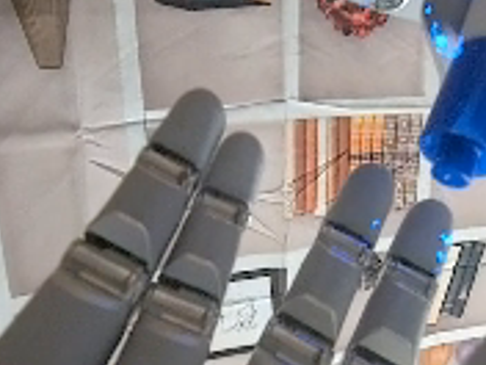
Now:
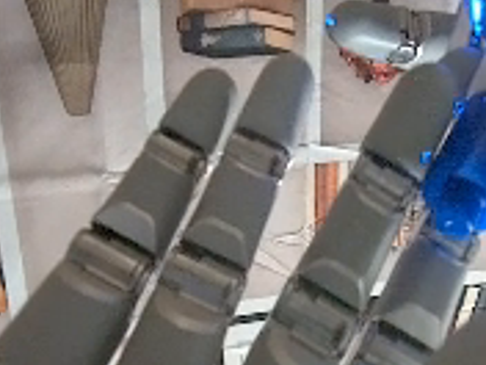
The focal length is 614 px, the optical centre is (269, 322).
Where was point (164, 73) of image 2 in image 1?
[137, 25]
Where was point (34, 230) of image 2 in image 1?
[8, 188]
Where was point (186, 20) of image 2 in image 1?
out of view
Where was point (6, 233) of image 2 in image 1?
out of view
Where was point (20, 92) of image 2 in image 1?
out of view
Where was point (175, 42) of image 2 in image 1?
out of view
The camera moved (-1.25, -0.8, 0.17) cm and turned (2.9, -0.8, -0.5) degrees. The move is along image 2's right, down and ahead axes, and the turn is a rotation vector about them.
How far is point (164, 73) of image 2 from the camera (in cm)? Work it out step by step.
Same point in image 1: (137, 25)
Lens distortion: small, but non-square pixels can throw off triangulation
Estimated depth ≈ 58.7 cm
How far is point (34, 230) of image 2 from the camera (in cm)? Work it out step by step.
Same point in image 1: (8, 188)
Lens distortion: small, but non-square pixels can throw off triangulation
Estimated depth ≈ 58.3 cm
